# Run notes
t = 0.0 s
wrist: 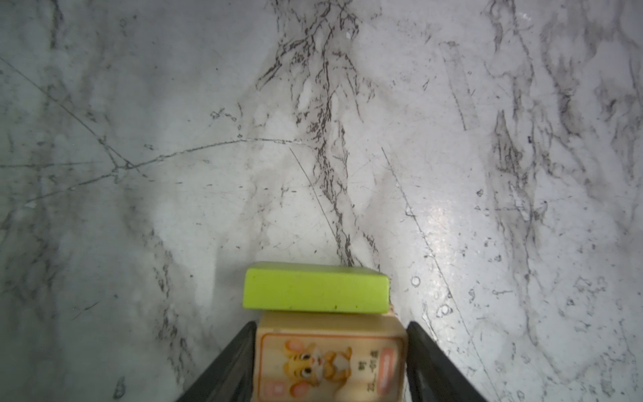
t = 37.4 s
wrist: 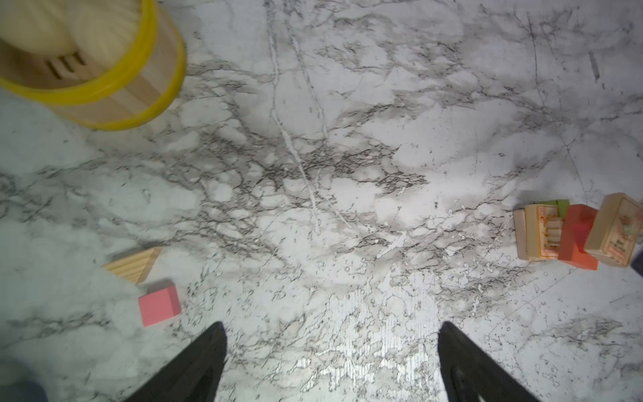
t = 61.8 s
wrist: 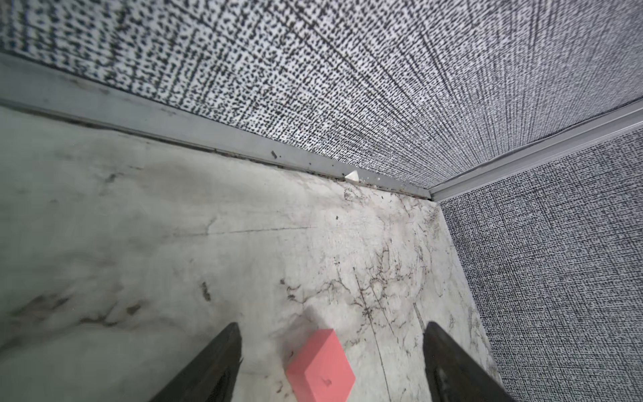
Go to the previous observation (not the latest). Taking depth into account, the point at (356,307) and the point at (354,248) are 2.6 inches apart.
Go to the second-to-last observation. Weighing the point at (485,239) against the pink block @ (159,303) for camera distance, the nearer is the pink block @ (159,303).
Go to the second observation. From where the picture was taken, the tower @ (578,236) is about 9.2 inches away.
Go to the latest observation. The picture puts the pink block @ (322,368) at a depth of 4.5 inches.
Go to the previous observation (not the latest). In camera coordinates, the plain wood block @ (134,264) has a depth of 9.3 inches.
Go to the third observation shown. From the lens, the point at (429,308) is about 10.8 inches away.
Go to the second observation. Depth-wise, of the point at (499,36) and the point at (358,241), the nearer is the point at (358,241).
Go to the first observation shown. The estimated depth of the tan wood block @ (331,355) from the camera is 3.2 inches.
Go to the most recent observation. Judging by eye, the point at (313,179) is 7.2 inches from the camera.
